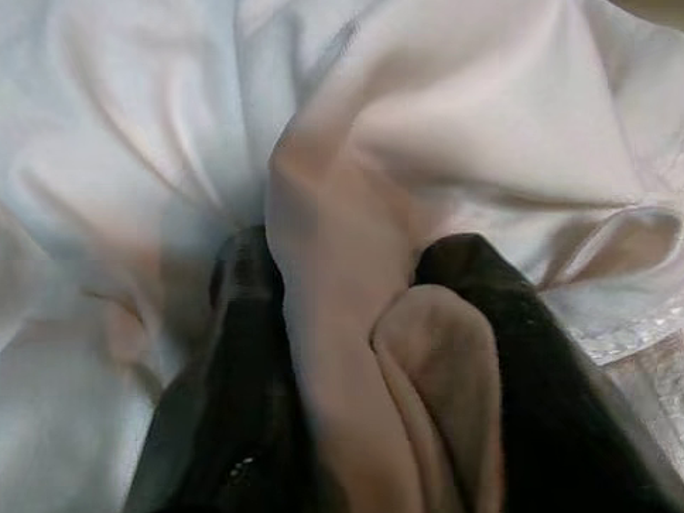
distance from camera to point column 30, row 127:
9 cm.
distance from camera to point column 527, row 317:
6 cm.
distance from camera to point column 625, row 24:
11 cm.
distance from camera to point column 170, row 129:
10 cm.
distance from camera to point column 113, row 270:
9 cm.
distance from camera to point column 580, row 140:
9 cm.
